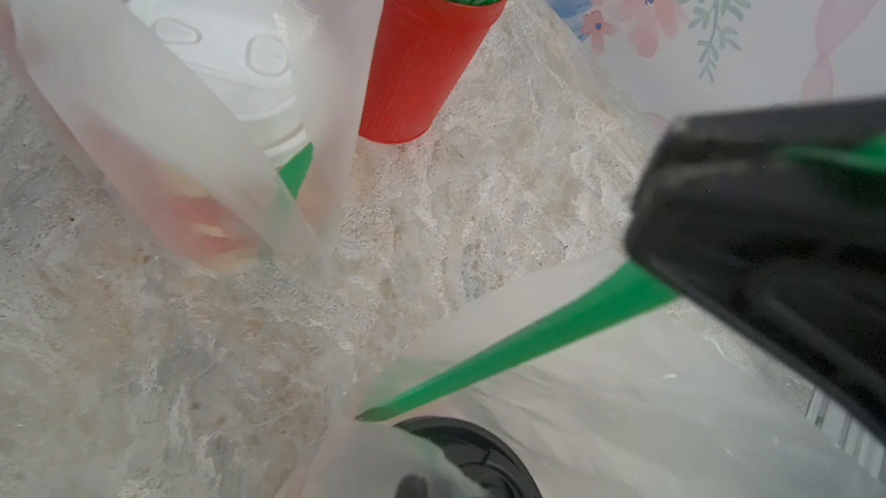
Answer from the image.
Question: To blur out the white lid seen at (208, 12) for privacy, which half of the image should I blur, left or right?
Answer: left

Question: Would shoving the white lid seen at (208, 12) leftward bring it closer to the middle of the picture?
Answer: no

